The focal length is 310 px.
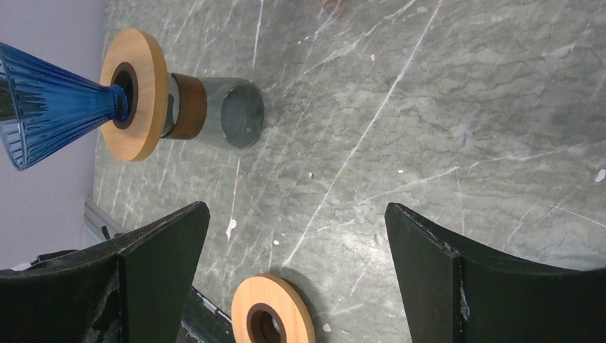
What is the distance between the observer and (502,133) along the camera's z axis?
0.225 m

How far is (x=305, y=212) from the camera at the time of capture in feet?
1.106

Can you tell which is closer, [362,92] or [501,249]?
[501,249]

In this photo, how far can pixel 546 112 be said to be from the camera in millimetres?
208

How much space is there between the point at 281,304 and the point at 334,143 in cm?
17.7

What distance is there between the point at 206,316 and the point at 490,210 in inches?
16.08

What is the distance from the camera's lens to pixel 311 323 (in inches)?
12.45

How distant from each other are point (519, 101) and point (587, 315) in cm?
21.5

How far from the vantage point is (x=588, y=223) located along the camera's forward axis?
0.197 meters

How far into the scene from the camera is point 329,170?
317mm

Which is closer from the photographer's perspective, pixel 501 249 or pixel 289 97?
pixel 501 249

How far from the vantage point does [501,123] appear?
8.85 inches

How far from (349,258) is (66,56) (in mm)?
728

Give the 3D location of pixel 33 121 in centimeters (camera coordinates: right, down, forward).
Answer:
(-19.1, -3.3, 21.3)

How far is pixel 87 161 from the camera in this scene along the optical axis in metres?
0.729

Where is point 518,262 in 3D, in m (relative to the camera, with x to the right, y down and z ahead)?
(0.051, 0.023, 0.075)

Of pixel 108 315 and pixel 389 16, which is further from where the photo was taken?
pixel 389 16

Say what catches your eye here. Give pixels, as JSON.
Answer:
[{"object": "brown band", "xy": [189, 107]}]
